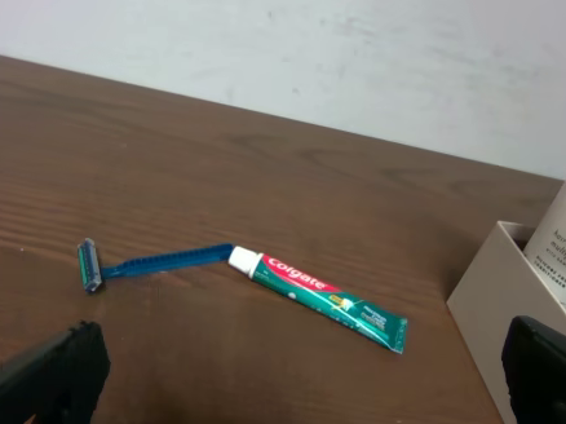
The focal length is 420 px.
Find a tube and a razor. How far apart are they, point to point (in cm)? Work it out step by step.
Tube: pixel (383, 326), depth ≈ 31.4 cm
Razor: pixel (158, 263), depth ≈ 31.9 cm
Gap in the image plane ≈ 17.6 cm
Depth gap = 31.9 - 31.4 = 0.5 cm
Distance = √(gap in the image plane² + depth gap²) = √(17.6² + 0.5²) = 17.6 cm
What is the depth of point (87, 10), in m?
0.542
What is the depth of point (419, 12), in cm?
53.7
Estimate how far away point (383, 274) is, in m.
0.379
